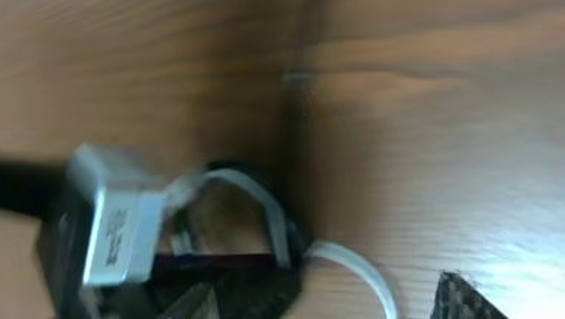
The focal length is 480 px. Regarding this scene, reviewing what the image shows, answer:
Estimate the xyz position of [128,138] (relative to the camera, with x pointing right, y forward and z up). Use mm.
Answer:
(-114, 361, 15)

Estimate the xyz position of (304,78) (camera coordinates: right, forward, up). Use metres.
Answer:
(0.012, 0.244, 0.041)

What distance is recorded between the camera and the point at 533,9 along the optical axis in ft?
0.55

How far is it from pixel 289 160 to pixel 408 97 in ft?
0.26

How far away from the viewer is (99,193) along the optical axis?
16.1cm

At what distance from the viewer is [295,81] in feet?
0.81

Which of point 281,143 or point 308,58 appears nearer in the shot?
point 308,58

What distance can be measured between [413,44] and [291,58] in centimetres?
6.9

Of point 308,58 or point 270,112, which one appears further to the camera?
point 270,112

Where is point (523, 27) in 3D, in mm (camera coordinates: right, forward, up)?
(90, 172, 50)

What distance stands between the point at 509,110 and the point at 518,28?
0.03 metres

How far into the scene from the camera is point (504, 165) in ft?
0.61

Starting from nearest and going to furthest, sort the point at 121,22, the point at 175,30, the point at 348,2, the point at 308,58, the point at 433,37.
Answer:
the point at 433,37
the point at 348,2
the point at 308,58
the point at 175,30
the point at 121,22

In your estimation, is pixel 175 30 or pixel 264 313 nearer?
pixel 264 313

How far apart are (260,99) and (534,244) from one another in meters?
0.16

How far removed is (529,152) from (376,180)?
71 mm

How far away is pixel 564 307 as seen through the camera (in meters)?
0.18

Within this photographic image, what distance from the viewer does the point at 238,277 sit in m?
0.23

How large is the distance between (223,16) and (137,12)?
0.276 feet

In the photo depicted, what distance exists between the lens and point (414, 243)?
22.1cm

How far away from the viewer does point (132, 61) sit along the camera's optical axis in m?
0.34

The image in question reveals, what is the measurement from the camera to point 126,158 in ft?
0.62

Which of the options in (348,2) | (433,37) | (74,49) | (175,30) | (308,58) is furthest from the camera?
(74,49)
